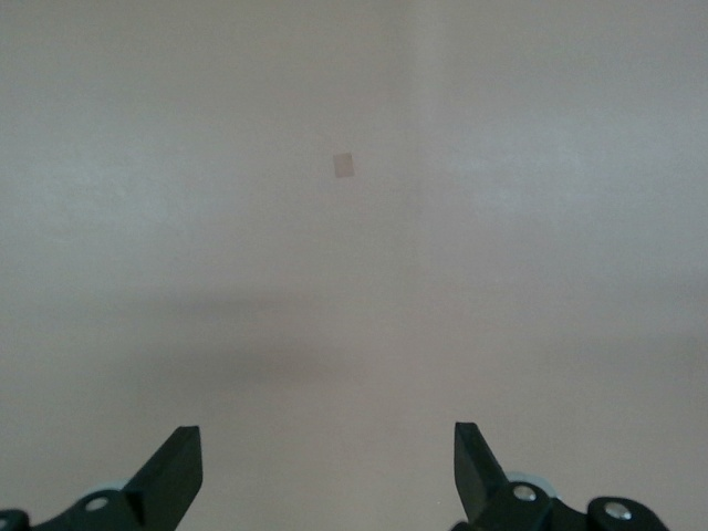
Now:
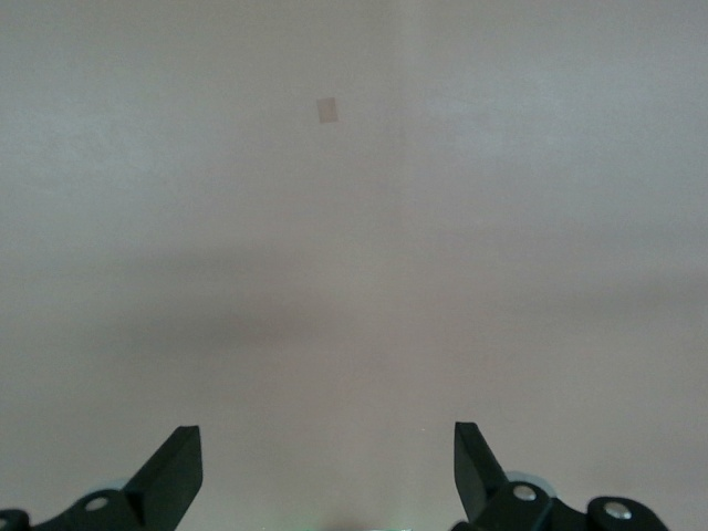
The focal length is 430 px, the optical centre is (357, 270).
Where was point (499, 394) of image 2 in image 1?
[522, 464]
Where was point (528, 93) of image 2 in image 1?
[546, 150]
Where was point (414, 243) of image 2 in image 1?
[430, 300]
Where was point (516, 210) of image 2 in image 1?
[536, 268]
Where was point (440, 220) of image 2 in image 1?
[458, 277]
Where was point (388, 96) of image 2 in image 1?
[405, 152]
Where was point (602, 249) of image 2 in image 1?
[629, 310]
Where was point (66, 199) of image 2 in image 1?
[80, 248]
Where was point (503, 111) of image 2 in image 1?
[522, 168]
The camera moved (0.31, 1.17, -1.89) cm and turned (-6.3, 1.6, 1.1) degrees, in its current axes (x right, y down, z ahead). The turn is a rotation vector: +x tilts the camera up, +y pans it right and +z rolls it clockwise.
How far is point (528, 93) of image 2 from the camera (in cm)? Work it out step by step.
Same point in image 1: (546, 150)
Lens distortion: small
Without the rotation = (546, 150) rotated by (6.3, -1.6, -1.1) degrees = (536, 95)
Parallax in x = 536 - 528 = 8 px, too small to triangulate
Estimated depth: about 53.9 cm
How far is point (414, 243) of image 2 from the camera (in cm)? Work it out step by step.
Same point in image 1: (430, 300)
Lens distortion: small
Without the rotation = (430, 300) rotated by (6.3, -1.6, -1.1) degrees = (418, 251)
Parallax in y = 251 - 243 = 8 px, too small to triangulate
Estimated depth: about 58.2 cm
